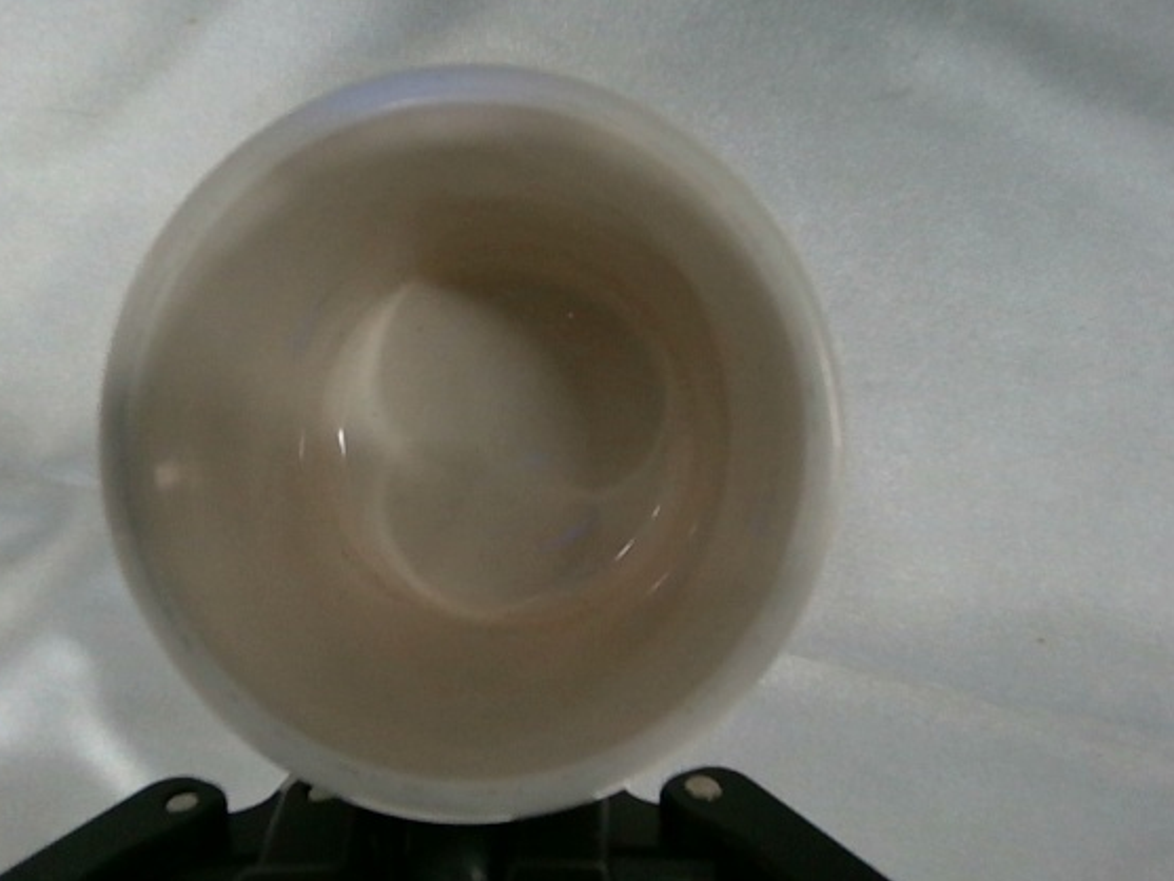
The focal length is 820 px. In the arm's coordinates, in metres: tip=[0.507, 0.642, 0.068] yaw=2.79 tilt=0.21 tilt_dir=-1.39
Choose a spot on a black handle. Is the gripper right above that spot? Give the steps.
Black handle: pixel (462, 879)
Where the gripper would land: (459, 719)
Error right in the picture ~ 0.010 m
Error up in the picture ~ -0.004 m
Picture right, in the arm's axes = (cos(yaw), sin(yaw)) = (cos(2.79), sin(2.79)) = (-0.939, 0.344)
Picture up, in the arm's axes = (-sin(yaw), cos(yaw)) = (-0.344, -0.939)
Move = error right * picture right + error up * picture up = 0.010 * (-0.939, 0.344) + (-0.004) * (-0.344, -0.939) = (-0.008, 0.007) m
Goal = tip + move = (0.507, 0.642) + (-0.008, 0.007) = (0.499, 0.649) m
Distance to move = sqrt((-0.008)**2 + 0.007**2) = 0.011 m
Lined up (within 0.02 m)? 0.011 < 0.02, so yes
